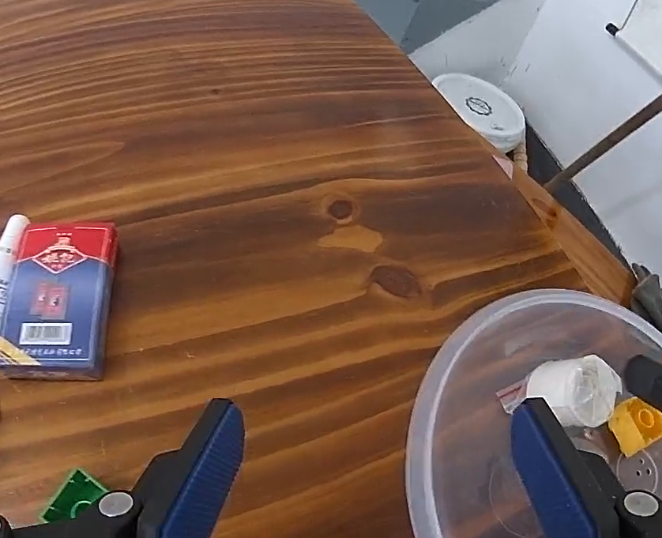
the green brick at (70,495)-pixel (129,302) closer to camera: The green brick at (70,495)
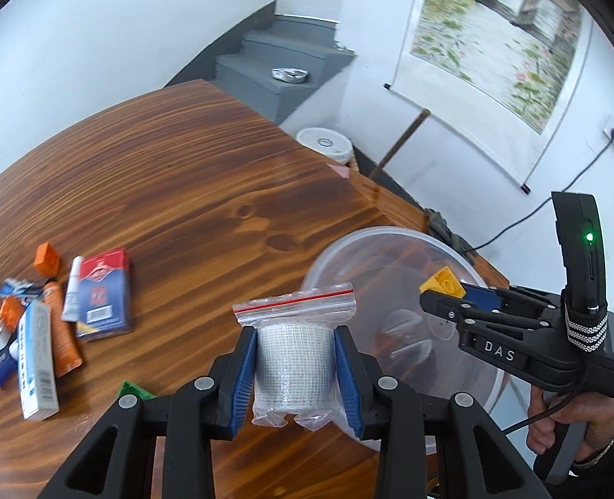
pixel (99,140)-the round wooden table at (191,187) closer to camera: The round wooden table at (191,187)
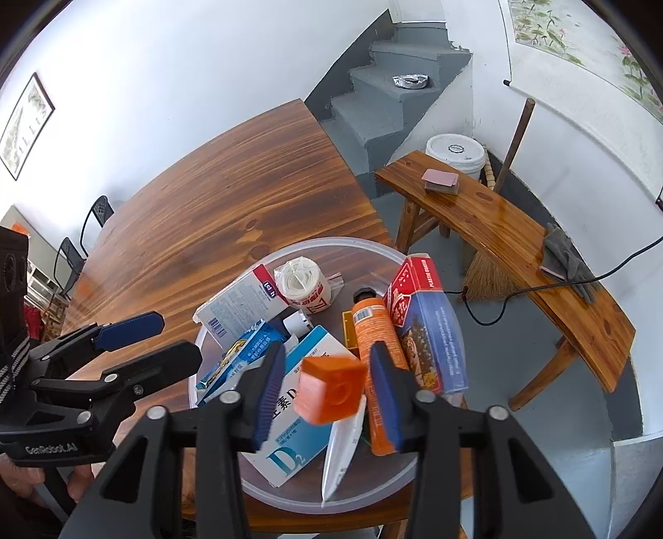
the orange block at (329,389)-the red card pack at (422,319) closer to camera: The orange block
